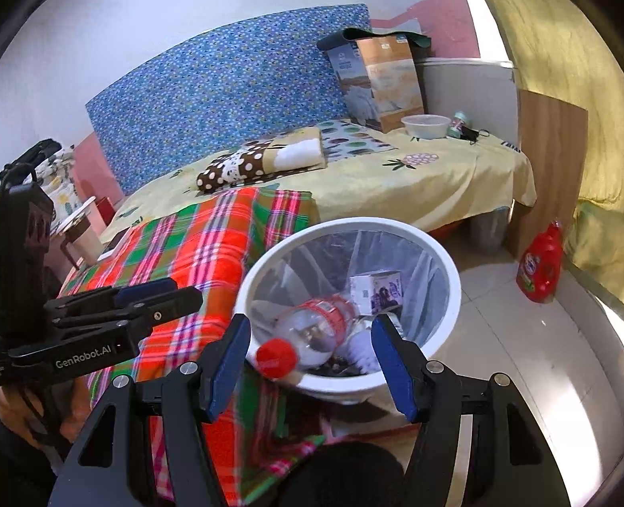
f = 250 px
* **deeper of point x=378, y=216 and point x=368, y=314:** point x=378, y=216
* **point x=334, y=327 camera range (inches):** 9
* **point x=295, y=127/point x=357, y=395 farther from lens:** point x=295, y=127
* **dist point x=334, y=327 to point x=379, y=385 (inches):** 3
* **point x=378, y=216 ↔ point x=295, y=127 distance (inches):** 41
